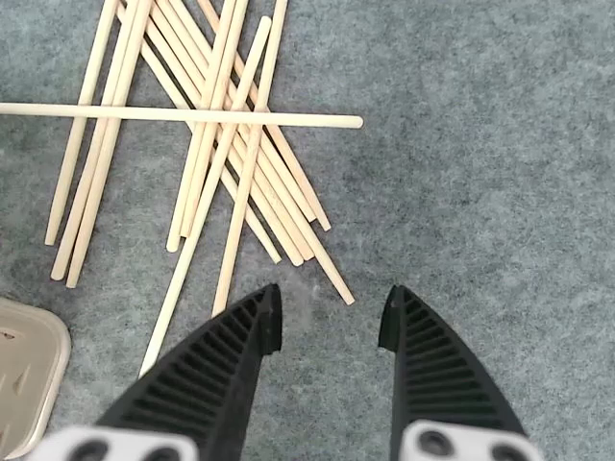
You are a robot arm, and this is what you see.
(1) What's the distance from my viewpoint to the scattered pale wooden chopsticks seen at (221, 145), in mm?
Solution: ~220 mm
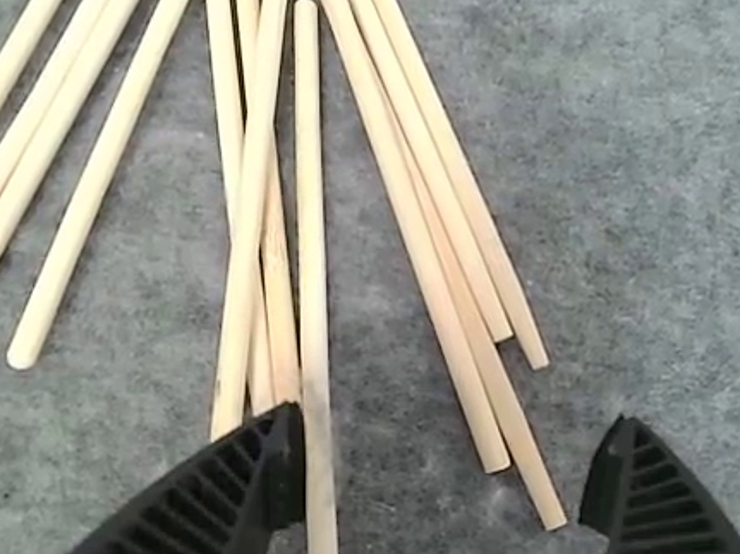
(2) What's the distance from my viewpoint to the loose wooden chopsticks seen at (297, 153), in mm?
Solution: ~176 mm
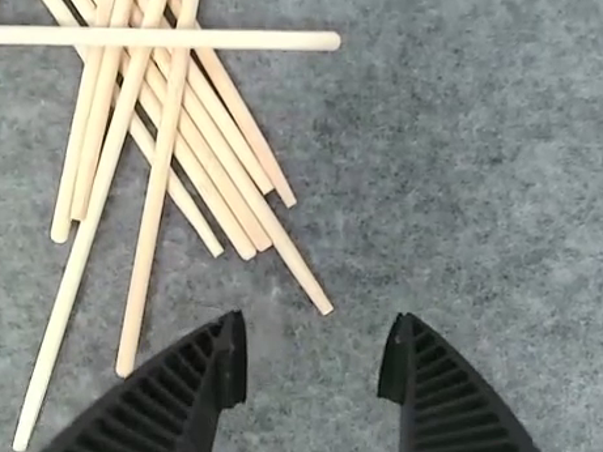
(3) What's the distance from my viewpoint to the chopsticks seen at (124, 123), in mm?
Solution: ~197 mm
